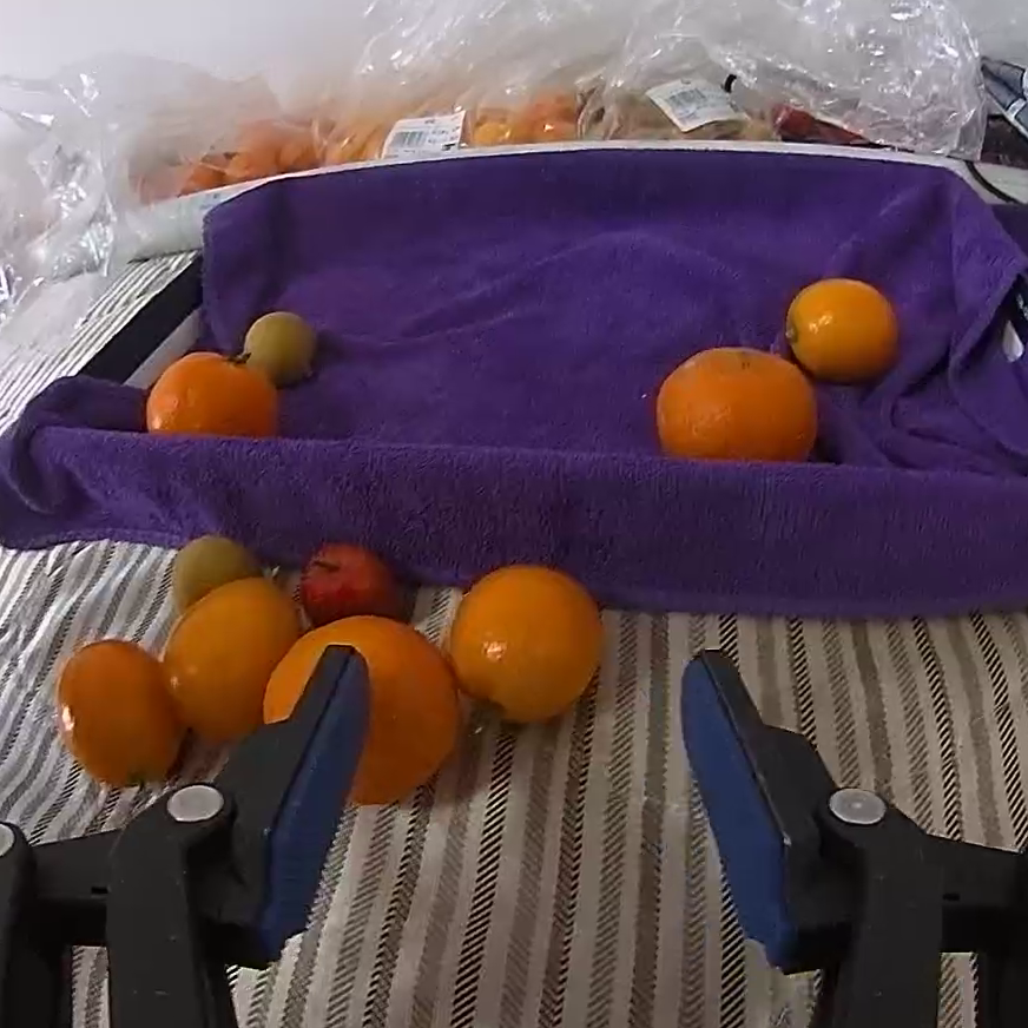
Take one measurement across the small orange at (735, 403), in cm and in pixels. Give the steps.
Actual size ~ 4.1 cm
Edge pixels: (657, 401), (816, 407)
Size in the image = sqrt((816 - 657)**2 + (407 - 401)**2) = 159 px
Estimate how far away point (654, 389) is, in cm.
22.0
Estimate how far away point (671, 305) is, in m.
0.25
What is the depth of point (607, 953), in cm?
11.2
